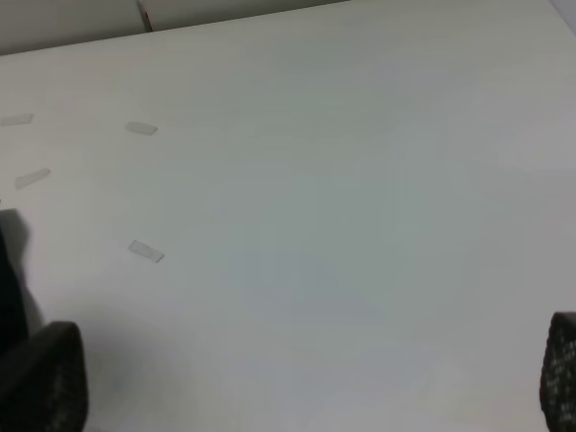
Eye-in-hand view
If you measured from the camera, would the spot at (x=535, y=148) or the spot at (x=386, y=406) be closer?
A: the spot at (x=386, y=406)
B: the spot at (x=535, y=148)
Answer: A: the spot at (x=386, y=406)
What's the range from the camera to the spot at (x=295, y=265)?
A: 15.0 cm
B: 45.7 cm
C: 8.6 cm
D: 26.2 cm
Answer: B: 45.7 cm
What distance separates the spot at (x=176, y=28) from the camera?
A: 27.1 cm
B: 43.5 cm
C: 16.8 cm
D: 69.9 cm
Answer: D: 69.9 cm
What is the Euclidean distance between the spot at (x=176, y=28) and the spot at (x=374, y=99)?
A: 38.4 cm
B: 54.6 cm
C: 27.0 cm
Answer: C: 27.0 cm
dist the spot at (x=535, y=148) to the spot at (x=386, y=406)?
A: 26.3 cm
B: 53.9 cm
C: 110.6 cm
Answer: A: 26.3 cm
